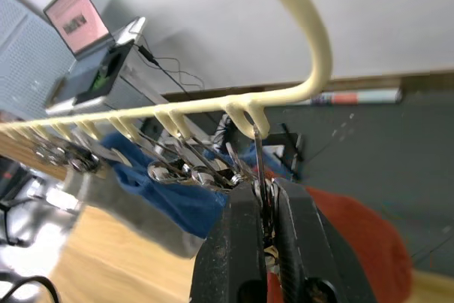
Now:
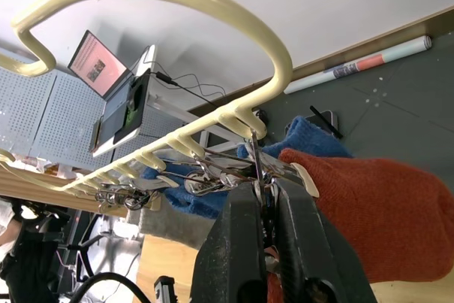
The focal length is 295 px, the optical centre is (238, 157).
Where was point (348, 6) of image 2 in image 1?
[341, 41]
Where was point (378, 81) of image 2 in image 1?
[348, 118]
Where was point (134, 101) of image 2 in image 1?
[108, 68]
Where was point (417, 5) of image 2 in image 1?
[399, 60]
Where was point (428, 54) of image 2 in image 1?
[397, 107]
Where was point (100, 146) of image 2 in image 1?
[56, 103]
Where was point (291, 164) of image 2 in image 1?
moved
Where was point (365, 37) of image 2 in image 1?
[348, 74]
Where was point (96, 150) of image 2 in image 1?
[50, 107]
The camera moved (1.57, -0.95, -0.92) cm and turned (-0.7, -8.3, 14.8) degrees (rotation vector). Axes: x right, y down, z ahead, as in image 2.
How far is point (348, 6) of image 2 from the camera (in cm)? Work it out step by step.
Match in image 1: (341, 41)
Lens distortion: small
Without the rotation = (341, 41) rotated by (0.7, 8.3, -14.8) degrees = (355, 1)
Shift in x = 355 - 348 = 7 px, too small to triangulate
Depth: about 88.7 cm
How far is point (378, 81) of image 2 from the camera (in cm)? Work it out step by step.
Match in image 1: (348, 118)
Lens distortion: small
Without the rotation = (348, 118) rotated by (0.7, 8.3, -14.8) degrees = (384, 77)
Shift in x = 384 - 378 = 6 px, too small to triangulate
Depth: about 106.5 cm
